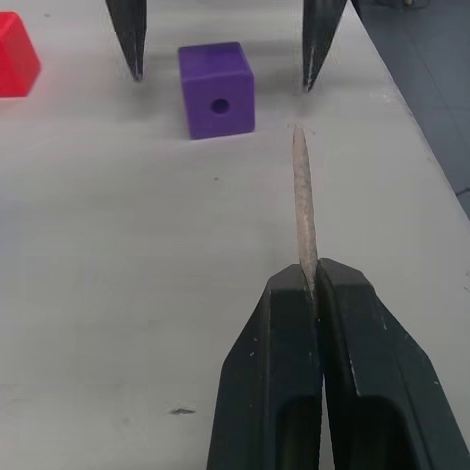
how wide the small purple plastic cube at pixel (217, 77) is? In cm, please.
2.8cm
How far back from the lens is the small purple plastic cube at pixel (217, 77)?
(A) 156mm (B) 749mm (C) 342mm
(A) 156mm
